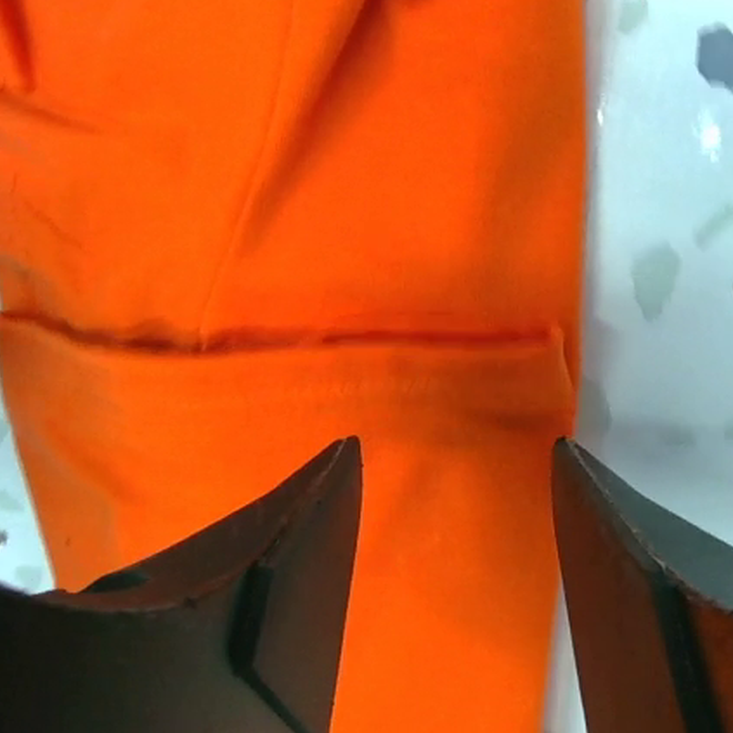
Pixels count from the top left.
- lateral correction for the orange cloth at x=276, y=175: left
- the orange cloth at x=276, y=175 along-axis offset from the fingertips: 2 in
